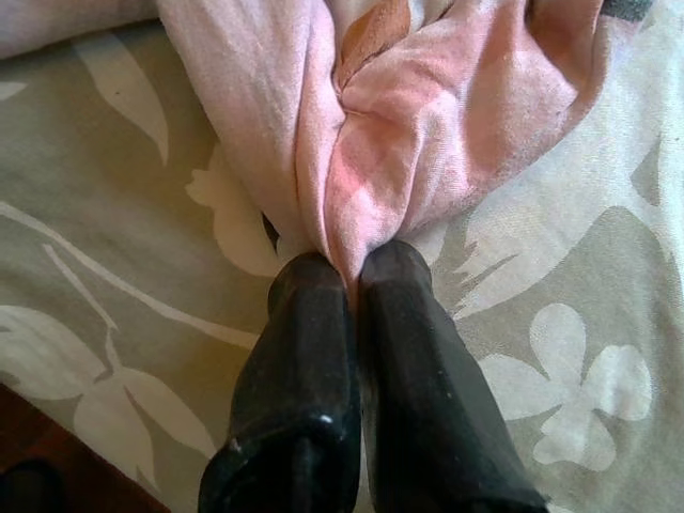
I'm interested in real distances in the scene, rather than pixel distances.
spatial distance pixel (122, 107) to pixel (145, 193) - 0.8 inches
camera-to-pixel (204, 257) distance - 4.0 inches
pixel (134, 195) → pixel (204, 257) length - 0.9 inches
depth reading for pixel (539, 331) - 4.2 inches
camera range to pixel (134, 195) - 4.0 inches
